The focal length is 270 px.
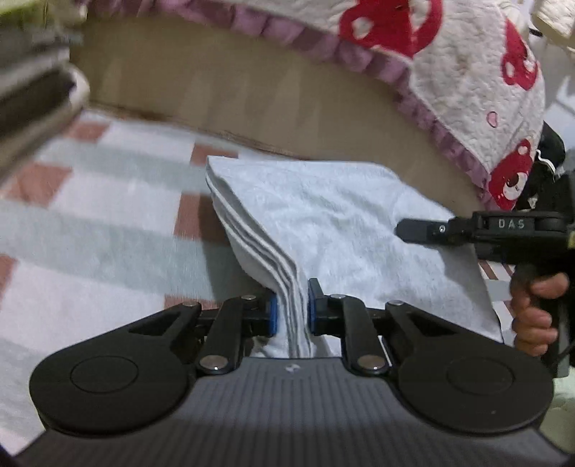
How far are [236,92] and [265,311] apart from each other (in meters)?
0.411

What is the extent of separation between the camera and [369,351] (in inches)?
2.55

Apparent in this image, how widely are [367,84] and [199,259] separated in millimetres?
402

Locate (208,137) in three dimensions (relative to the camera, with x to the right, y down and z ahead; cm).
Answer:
(-13.6, -14.7, 40.6)

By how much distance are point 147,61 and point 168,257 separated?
1.137ft

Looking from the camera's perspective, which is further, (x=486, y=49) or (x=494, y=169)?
(x=494, y=169)

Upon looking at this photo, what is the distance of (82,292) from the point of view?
0.150m

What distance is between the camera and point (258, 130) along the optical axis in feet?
1.517

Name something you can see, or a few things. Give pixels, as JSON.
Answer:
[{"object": "folded white garment", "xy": [323, 216]}]

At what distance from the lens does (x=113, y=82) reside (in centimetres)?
33.5

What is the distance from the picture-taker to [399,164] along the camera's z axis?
54.4 centimetres

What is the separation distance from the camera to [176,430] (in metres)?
0.039

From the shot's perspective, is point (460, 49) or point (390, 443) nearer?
point (390, 443)

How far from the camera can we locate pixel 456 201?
637 millimetres

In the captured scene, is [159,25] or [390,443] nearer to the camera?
[390,443]

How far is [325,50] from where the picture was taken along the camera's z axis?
367 mm

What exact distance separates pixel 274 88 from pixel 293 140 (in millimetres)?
109

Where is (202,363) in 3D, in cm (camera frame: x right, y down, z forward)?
(-2.4, 3.6, 6.1)
